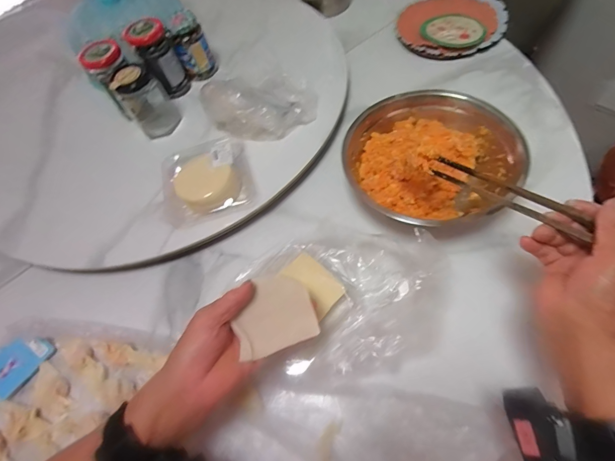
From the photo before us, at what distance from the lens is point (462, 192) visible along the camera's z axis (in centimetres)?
49.3

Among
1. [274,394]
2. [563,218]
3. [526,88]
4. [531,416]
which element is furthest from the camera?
[526,88]

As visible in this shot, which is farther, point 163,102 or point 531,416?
point 163,102

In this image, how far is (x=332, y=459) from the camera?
1.162 feet

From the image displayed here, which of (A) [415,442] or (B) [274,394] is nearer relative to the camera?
(A) [415,442]

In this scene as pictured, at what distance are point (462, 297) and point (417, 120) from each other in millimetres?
275

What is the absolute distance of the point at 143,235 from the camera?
0.50 meters

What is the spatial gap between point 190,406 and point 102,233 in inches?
13.30

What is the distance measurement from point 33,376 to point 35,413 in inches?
1.97

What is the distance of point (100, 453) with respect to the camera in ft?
0.92

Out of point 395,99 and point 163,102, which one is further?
point 163,102

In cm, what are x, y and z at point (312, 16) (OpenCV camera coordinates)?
(1.0, -47.2, 76.2)

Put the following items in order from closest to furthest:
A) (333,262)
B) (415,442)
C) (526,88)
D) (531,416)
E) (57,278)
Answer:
(531,416) → (415,442) → (333,262) → (57,278) → (526,88)

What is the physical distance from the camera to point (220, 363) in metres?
0.31

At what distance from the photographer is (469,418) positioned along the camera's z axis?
343 millimetres

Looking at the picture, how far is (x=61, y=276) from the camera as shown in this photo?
0.51m

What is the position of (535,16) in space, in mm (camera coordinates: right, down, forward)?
(664, -622, 989)

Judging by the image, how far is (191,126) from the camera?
60.4cm

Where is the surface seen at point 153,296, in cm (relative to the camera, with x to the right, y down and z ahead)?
(-21.7, 9.4, 48.6)

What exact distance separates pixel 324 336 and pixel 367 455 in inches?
5.16

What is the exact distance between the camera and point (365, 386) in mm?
380

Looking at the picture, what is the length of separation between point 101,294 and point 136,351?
120mm

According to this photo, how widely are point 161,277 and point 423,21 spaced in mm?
675
